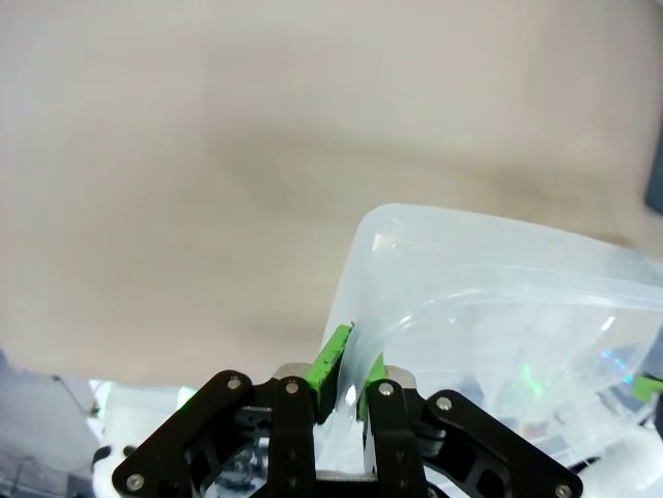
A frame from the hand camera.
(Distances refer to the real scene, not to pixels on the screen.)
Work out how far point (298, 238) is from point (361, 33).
192 mm
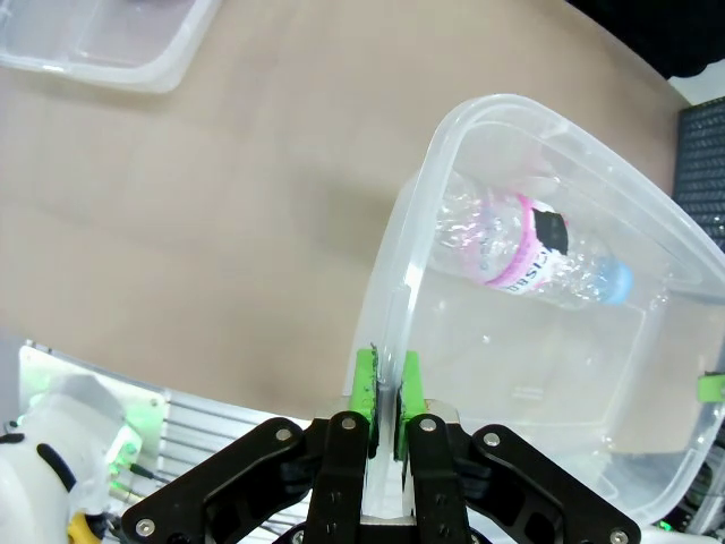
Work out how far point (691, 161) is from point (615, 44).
192 mm
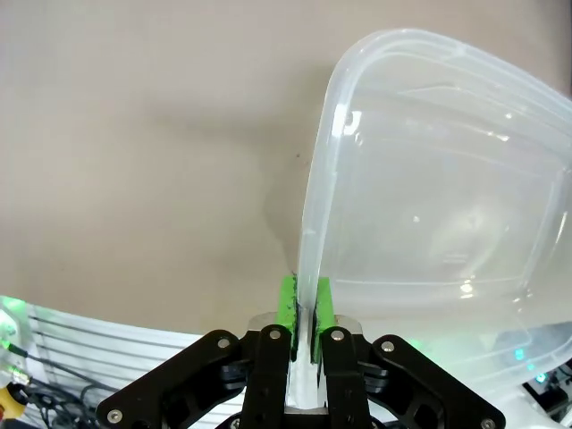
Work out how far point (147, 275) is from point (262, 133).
123 mm
